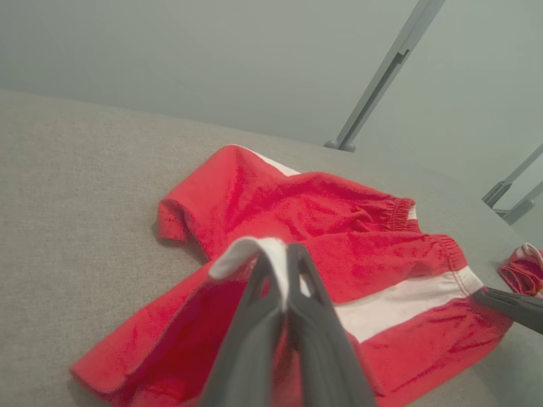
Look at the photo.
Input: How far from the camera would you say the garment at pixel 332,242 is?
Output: 0.278 meters.
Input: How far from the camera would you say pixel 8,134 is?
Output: 0.263 meters.
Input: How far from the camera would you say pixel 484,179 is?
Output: 1.354 meters.
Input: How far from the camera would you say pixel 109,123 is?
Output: 0.327 meters.
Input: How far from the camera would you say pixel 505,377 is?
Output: 0.281 meters.
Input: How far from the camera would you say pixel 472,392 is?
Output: 0.250 meters.
